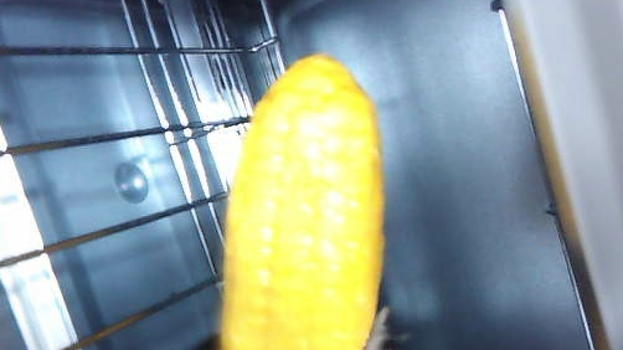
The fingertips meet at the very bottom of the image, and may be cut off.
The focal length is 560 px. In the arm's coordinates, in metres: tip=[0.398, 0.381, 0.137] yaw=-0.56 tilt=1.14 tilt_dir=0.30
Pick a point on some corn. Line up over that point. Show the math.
Corn: pixel (300, 317)
Spot straight below the gripper: (297, 348)
Gap right in the image ≈ -0.023 m
Gap up in the image ≈ 0.001 m
Image right, in the arm's axes = (cos(yaw), sin(yaw)) = (cos(-0.56), sin(-0.56)) = (0.847, -0.531)
Image up, in the arm's axes = (-sin(yaw), cos(yaw)) = (0.531, 0.847)
Move = gap right × image right + gap up × image up = -0.023 × (0.847, -0.531) + 0.001 × (0.531, 0.847) = (-0.019, 0.013) m
Target = tip + move = (0.398, 0.381) + (-0.019, 0.013) = (0.379, 0.394) m
Distance to move = √((-0.019)² + 0.013²) = 0.023 m
Already lined up (within 0.02 m)? 0.023 ≥ 0.02, so no
